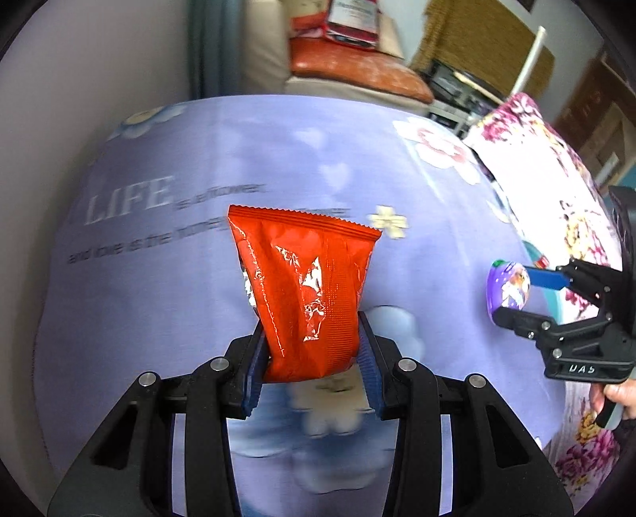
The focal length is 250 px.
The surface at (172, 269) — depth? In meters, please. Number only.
0.168
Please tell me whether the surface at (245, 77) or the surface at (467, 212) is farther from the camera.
surface at (245, 77)
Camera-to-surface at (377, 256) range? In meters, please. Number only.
0.206
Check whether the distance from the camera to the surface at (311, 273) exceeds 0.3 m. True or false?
False
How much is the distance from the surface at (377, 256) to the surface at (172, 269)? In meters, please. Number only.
0.170
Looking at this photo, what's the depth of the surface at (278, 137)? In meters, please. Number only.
0.257
